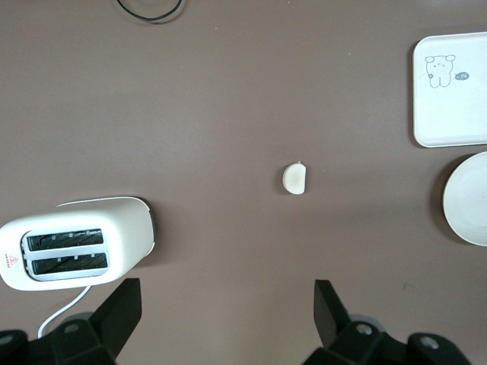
- Guess how far the cream toaster is from the lens.
- 0.517 meters
- I'm about to grab the small cream bun. How wide is it?
- 0.047 meters
- How far is the round cream plate @ column 468, row 199 away from the rectangular tray @ column 453, row 91?
- 0.227 meters
